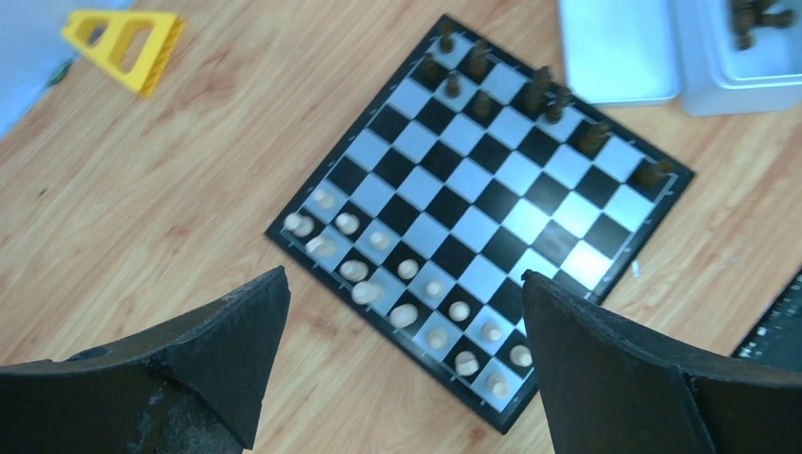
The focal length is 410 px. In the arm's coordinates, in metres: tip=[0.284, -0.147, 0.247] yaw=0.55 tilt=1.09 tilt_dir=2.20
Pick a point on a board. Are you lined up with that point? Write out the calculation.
Board: at (494, 205)
Where the gripper would land if lowered vertically: (441, 298)
Gap right in the image ≈ 0.048 m
Gap up in the image ≈ 0.083 m
Image right, in the arm's axes = (cos(yaw), sin(yaw)) = (cos(0.55), sin(0.55)) = (0.853, 0.523)
Image up, in the arm's axes = (-sin(yaw), cos(yaw)) = (-0.523, 0.853)
Move = gap right * image right + gap up * image up = 0.048 * (0.853, 0.523) + 0.083 * (-0.523, 0.853) = (-0.002, 0.096) m
Goal = tip + move = (0.284, -0.147) + (-0.002, 0.096) = (0.282, -0.051) m
Distance to move = sqrt((-0.002)^2 + 0.096^2) = 0.096 m
Lined up (within 0.02 m)? 0.096 >= 0.02, so no
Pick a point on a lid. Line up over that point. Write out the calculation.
Lid: at (619, 47)
Where the gripper would land if lowered vertically: (441, 298)
Gap right in the image ≈ 0.175 m
Gap up in the image ≈ 0.243 m
Image right, in the arm's axes = (cos(yaw), sin(yaw)) = (cos(0.55), sin(0.55)) = (0.853, 0.523)
Image up, in the arm's axes = (-sin(yaw), cos(yaw)) = (-0.523, 0.853)
Move = gap right * image right + gap up * image up = 0.175 * (0.853, 0.523) + 0.243 * (-0.523, 0.853) = (0.022, 0.299) m
Goal = tip + move = (0.284, -0.147) + (0.022, 0.299) = (0.306, 0.152) m
Distance to move = sqrt(0.022^2 + 0.299^2) = 0.300 m
Lined up already (within 0.02 m)? 0.300 >= 0.02, so no
